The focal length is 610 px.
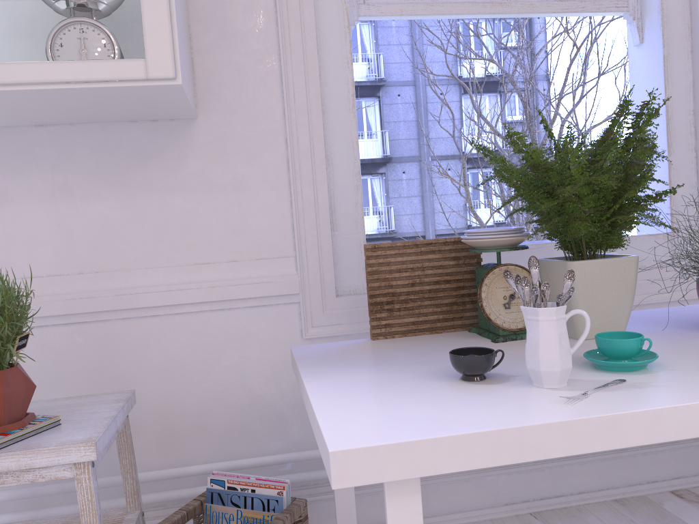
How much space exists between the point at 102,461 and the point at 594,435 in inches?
54.4

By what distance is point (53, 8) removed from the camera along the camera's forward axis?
1.26 m

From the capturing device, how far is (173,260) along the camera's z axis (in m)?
1.70

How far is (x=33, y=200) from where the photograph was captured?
5.36 feet

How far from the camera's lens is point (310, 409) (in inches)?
39.7

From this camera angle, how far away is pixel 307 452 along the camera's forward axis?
172 centimetres

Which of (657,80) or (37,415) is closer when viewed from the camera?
(37,415)

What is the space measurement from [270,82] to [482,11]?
2.48 feet

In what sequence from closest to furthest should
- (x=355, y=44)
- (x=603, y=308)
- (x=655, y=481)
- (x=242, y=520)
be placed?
(x=603, y=308) < (x=242, y=520) < (x=655, y=481) < (x=355, y=44)

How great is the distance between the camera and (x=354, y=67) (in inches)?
201

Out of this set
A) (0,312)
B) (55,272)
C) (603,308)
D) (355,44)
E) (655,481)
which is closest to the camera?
(0,312)

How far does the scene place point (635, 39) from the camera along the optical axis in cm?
207

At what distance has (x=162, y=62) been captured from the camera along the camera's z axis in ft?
4.25

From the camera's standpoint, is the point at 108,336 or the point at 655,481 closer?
the point at 108,336

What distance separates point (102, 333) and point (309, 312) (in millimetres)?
578

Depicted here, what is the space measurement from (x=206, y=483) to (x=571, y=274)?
49.0 inches

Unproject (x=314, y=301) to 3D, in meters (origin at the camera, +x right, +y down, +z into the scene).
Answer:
(-0.10, 0.12, 1.76)

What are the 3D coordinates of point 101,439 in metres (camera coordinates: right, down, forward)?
(-0.48, 0.34, 1.17)

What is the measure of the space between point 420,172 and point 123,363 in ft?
12.8

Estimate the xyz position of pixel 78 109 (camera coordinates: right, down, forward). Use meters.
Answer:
(-0.66, -0.37, 1.48)

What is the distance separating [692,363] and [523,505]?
97 cm

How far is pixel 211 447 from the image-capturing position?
5.70ft
